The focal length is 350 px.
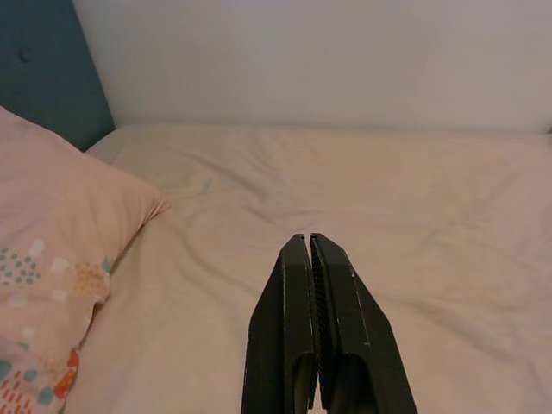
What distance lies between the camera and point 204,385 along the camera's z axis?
0.424 m

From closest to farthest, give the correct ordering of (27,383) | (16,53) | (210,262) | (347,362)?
(347,362) → (27,383) → (210,262) → (16,53)

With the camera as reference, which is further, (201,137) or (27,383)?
(201,137)

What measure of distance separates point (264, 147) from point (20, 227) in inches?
22.10

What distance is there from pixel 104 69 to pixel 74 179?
56.2 centimetres

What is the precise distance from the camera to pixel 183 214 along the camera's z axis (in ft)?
2.302

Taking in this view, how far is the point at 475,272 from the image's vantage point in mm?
562

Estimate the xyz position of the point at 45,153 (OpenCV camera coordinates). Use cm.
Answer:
(-37.5, -7.9, 56.2)

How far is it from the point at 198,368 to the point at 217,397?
0.046 metres

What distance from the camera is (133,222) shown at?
616 mm

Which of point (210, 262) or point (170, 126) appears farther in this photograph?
point (170, 126)

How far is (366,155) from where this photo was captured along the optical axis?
33.72 inches

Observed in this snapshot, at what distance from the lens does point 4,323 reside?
1.197 feet

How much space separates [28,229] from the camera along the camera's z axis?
457 mm

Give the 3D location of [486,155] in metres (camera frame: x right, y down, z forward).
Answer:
(0.506, -0.113, 0.851)

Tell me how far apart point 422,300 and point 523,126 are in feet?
2.207

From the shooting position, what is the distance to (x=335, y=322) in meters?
0.073

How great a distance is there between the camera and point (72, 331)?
0.432 meters

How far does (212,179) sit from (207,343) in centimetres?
41.0

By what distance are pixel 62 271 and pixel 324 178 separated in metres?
0.532

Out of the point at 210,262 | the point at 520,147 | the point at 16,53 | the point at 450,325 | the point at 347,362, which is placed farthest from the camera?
the point at 520,147

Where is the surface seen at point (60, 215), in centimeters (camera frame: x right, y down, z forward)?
(-30.9, 1.8, 49.6)

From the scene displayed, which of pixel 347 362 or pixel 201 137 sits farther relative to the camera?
pixel 201 137
